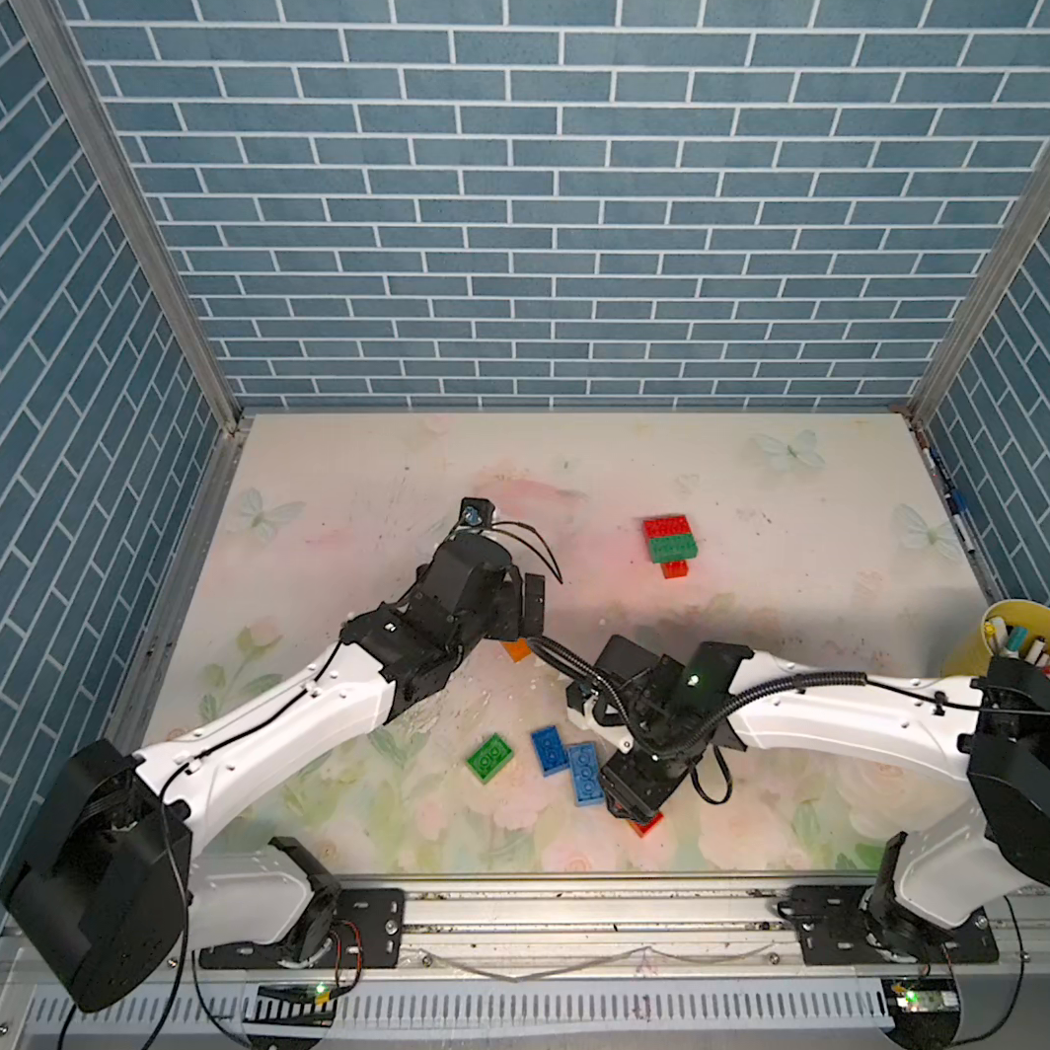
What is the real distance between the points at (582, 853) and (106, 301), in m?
0.89
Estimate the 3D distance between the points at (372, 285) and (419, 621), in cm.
61.5
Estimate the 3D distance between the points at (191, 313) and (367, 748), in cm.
69.5
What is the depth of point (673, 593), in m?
1.02
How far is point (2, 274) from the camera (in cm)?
74.9
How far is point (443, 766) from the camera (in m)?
0.86
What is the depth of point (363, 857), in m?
0.80
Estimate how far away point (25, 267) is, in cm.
78.7
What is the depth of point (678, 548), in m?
1.02
